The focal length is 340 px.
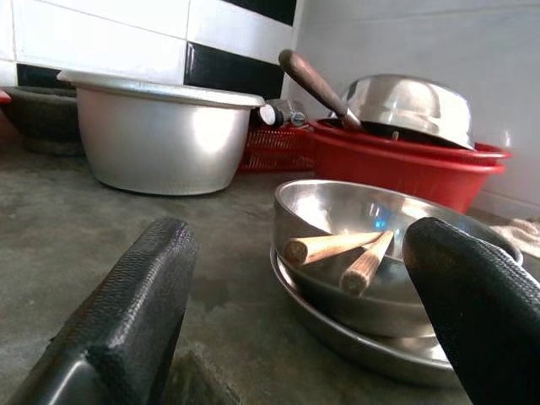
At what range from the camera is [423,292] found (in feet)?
0.302

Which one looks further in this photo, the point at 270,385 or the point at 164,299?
the point at 270,385

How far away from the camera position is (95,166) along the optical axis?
392mm

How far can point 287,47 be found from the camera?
2.809 ft

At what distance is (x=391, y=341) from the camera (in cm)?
18.5

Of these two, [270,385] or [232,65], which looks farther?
[232,65]

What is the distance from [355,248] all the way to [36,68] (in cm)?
62.9

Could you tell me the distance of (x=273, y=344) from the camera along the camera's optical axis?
0.625 ft

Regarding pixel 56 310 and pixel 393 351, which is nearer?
pixel 393 351

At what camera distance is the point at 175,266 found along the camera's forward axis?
0.258 feet

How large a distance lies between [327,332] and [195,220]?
201mm

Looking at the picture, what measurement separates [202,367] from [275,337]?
0.046 meters

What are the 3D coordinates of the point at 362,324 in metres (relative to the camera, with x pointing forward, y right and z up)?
(0.183, 0.048, -0.067)

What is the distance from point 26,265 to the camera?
223 millimetres

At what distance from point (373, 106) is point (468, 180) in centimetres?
14.7

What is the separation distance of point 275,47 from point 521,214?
624mm

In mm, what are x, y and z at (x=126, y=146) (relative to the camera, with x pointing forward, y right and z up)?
(360, -155, 55)

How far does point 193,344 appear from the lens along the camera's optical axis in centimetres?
18.0

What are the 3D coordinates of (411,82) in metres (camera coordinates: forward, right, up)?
(0.442, 0.178, 0.150)

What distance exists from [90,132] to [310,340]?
32.0cm

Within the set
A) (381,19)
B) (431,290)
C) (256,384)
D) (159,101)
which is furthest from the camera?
(381,19)

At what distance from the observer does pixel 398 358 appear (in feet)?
0.536

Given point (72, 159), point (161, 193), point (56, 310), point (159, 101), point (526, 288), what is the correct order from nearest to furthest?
point (526, 288), point (56, 310), point (159, 101), point (161, 193), point (72, 159)
